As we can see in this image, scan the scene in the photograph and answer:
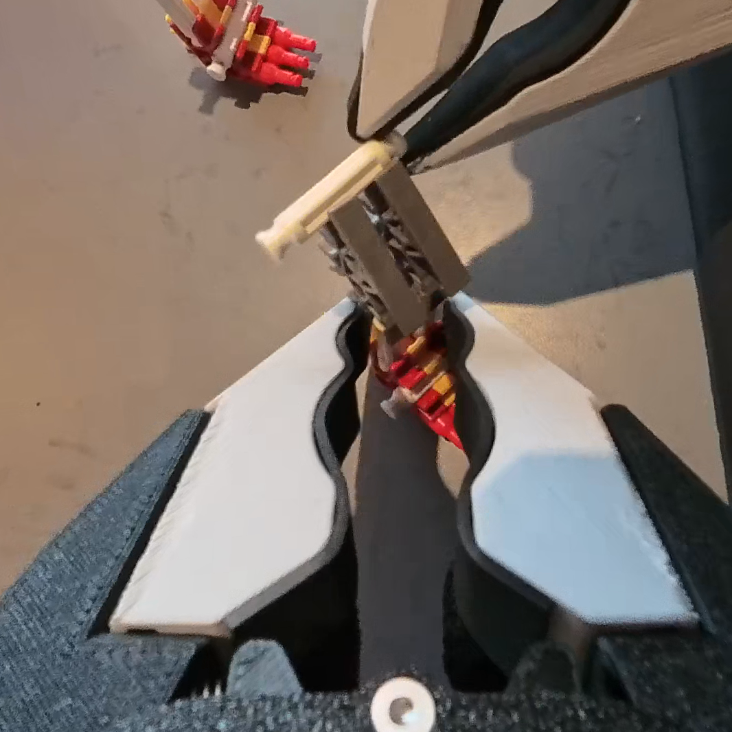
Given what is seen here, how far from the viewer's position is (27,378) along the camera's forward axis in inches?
8.03

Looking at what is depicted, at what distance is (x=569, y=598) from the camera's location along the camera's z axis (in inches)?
2.50

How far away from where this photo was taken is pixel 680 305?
14.9 cm

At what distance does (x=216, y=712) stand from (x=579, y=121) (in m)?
0.17

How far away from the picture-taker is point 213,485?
8.2 centimetres

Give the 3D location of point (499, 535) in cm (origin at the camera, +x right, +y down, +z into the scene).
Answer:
(1.8, 2.2, 7.1)

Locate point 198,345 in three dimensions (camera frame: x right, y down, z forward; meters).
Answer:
(-0.053, -0.007, 0.188)

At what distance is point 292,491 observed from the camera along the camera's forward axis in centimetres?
8.1

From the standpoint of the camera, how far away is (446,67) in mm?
83

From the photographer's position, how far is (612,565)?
67mm

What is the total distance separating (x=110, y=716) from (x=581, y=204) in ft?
0.52

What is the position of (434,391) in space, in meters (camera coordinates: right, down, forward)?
(0.019, 0.007, 0.142)

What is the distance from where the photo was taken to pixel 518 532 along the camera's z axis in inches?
2.83

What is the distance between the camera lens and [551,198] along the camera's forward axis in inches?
6.35
